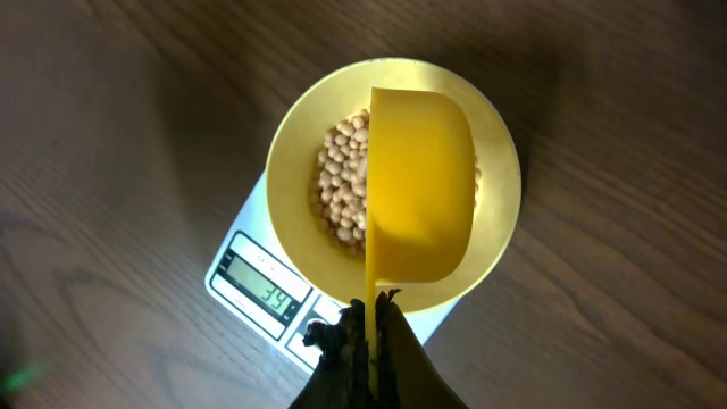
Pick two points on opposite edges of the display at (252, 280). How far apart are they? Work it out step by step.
Physical span ≈ 5.2 cm
Endpoints: (231, 263), (287, 308)
Span in the image = √((287 - 231)² + (308 - 263)²) = 72 px
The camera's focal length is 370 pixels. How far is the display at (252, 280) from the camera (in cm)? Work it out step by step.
Distance from the camera = focal length × physical span / span in the image = 370 × 5.2 / 72 = 26.7 cm
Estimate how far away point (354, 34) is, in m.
0.25
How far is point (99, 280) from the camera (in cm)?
31.4
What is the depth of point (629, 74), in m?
0.22
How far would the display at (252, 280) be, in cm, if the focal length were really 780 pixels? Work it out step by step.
Distance from the camera = focal length × physical span / span in the image = 780 × 5.2 / 72 = 56.3 cm
